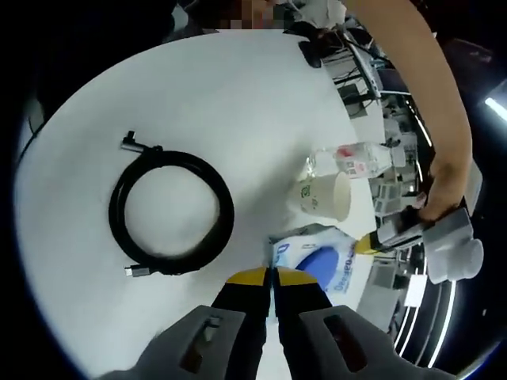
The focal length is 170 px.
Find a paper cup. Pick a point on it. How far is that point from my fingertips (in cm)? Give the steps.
Where the fingertips would meet: at (282, 261), depth ≈ 12.8 cm
Paper cup: at (319, 195), depth ≈ 21.7 cm
Forward = object depth - fingertip depth = 21.7 - 12.8 = 8.9 cm
Right of the fingertips ≈ 5.6 cm
Down from the fingertips ≈ -5.2 cm
Total distance = sqrt(forward^2 + right^2 + down^2) = sqrt(8.9^2 + 5.6^2 + (-5.2)^2) = 11.7 cm
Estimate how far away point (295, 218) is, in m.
0.276
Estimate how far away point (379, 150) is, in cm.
21.2
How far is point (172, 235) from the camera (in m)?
0.142
